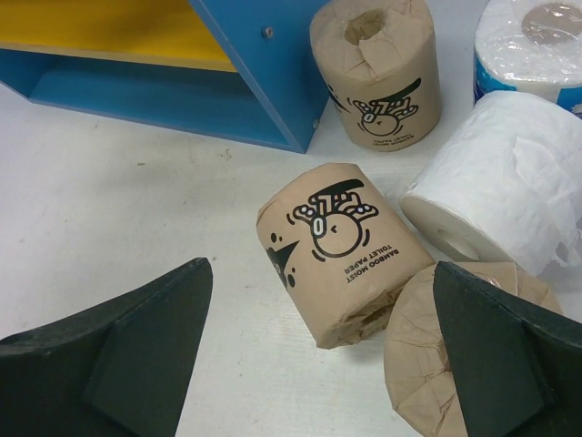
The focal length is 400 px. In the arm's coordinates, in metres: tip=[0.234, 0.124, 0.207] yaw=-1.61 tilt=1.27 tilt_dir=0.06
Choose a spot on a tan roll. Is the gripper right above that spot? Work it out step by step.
Tan roll: pixel (337, 259)
Going straight down, the gripper lands at: (398, 327)
Error right in the picture ≈ -0.025 m
Error up in the picture ≈ 0.035 m
Picture right, in the arm's axes = (cos(yaw), sin(yaw)) = (cos(-1.61), sin(-1.61)) = (-0.039, -0.999)
Picture up, in the arm's axes = (-sin(yaw), cos(yaw)) = (0.999, -0.039)
Move = error right × picture right + error up × picture up = -0.025 × (-0.039, -0.999) + 0.035 × (0.999, -0.039) = (0.036, 0.024) m
Goal = tip + move = (0.234, 0.124) + (0.036, 0.024) = (0.270, 0.148) m
Length of the move = √(0.036² + 0.024²) = 0.043 m
Lined up (within 0.02 m)? 0.043 ≥ 0.02, so no
